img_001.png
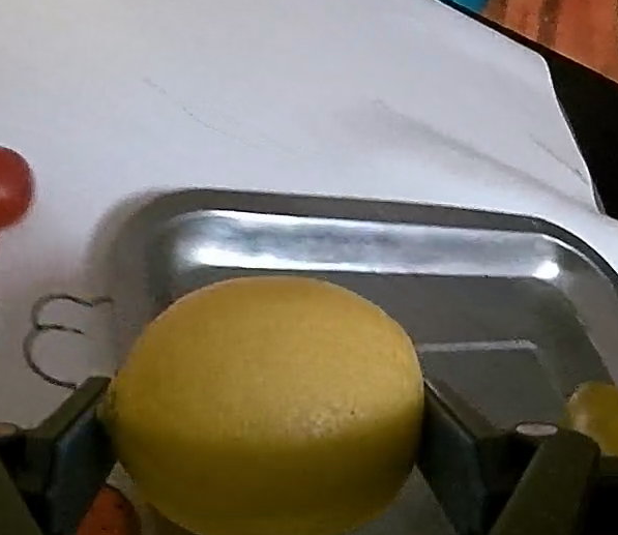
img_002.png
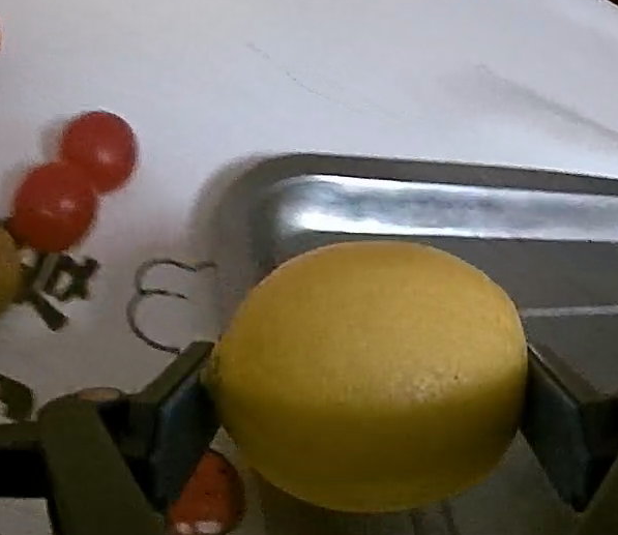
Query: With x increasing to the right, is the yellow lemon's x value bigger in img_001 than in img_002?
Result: no
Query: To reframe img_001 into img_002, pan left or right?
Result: left
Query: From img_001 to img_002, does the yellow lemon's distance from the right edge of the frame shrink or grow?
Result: shrink
